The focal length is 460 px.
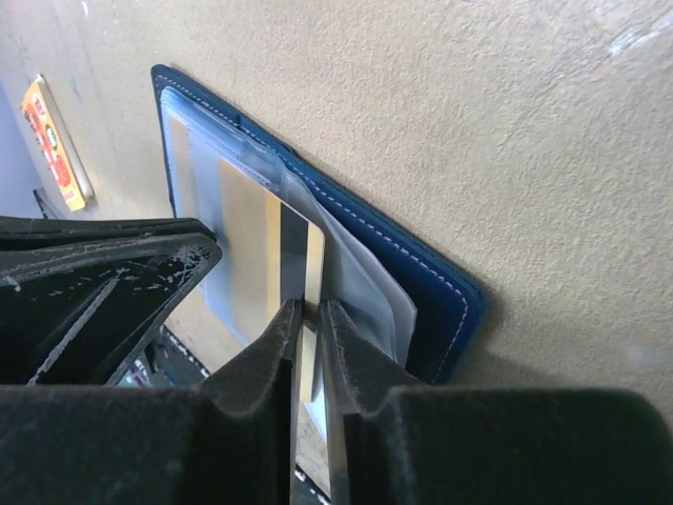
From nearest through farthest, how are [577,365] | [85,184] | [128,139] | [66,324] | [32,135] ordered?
[577,365]
[66,324]
[128,139]
[85,184]
[32,135]

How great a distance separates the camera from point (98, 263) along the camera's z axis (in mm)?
144

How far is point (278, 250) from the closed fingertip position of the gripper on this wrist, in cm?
2.1

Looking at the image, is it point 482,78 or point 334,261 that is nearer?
point 482,78

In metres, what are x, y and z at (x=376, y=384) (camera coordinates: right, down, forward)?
(0.007, 0.023, 0.079)

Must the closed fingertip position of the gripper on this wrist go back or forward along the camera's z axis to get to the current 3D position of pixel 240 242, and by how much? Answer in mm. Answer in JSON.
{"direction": "forward", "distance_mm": 21}

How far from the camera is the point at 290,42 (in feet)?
0.40

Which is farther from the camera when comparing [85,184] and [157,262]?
[85,184]

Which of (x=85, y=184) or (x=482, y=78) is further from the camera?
(x=85, y=184)

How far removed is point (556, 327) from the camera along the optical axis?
96 mm

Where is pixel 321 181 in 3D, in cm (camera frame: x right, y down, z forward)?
(-0.5, -2.0, 13.1)

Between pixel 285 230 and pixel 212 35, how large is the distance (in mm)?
70

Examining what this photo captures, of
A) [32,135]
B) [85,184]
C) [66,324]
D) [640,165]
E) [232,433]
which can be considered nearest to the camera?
[232,433]

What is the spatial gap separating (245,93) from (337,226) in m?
0.06

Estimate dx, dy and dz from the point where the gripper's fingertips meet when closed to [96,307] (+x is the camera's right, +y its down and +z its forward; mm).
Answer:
(-74, 1, 2)

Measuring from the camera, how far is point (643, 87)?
7.0cm

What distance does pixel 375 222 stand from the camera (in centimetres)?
12.0

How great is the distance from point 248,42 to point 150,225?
0.07 metres

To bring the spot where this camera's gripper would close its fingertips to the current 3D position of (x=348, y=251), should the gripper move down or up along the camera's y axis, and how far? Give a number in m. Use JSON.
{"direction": "up", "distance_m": 0.018}

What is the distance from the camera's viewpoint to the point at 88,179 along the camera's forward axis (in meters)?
0.37

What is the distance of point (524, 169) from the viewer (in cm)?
8.8

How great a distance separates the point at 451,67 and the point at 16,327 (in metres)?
0.15

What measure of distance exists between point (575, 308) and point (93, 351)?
0.15 m

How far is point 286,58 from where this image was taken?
0.13 meters

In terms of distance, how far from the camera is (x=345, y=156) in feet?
0.41

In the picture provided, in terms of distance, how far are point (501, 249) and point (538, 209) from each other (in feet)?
0.04

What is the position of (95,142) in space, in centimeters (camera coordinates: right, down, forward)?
(-16.9, -7.7, 31.2)
